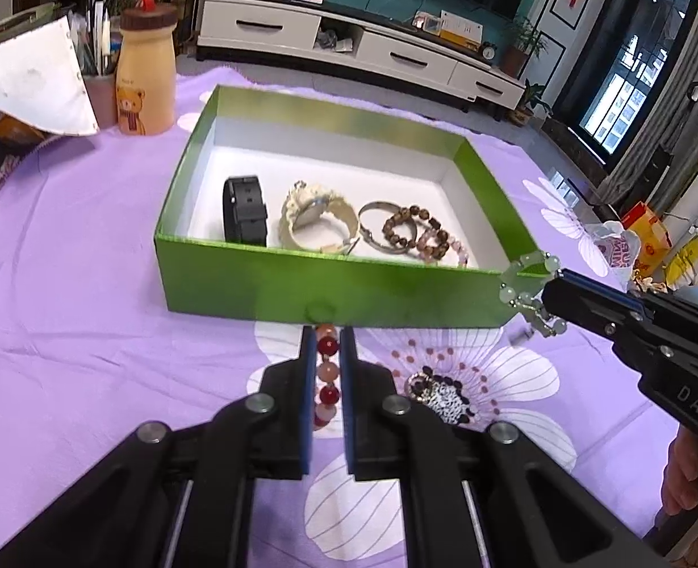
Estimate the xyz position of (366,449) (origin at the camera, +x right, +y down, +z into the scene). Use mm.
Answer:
(4, 38, 73)

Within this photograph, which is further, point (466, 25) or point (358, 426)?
point (466, 25)

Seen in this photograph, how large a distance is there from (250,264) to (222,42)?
1.778 metres

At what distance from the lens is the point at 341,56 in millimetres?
1578

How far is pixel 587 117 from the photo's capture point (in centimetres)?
239.9

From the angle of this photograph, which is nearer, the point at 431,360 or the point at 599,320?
the point at 599,320

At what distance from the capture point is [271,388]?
91mm

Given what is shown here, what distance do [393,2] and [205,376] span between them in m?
2.250

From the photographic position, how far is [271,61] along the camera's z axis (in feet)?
5.092

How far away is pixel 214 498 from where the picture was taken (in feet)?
0.171

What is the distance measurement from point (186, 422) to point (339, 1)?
2195 millimetres

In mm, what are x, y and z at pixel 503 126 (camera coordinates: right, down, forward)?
(1135, -1094, 2150)

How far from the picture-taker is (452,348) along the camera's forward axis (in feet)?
0.876

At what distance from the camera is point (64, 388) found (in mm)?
153

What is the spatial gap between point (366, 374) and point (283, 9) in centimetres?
182.7

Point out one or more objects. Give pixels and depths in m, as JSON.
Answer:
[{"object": "purple cloth", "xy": [70, 341], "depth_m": 0.171}]

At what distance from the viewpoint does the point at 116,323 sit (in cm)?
19.2

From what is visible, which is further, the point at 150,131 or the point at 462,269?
the point at 150,131
